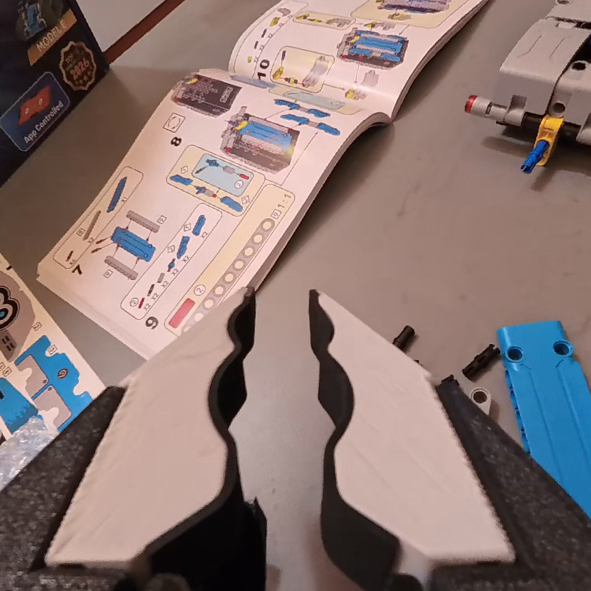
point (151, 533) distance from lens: 2.5 in.
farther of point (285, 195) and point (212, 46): Point (212, 46).
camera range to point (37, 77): 12.5 in.
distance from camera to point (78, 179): 11.9 in.
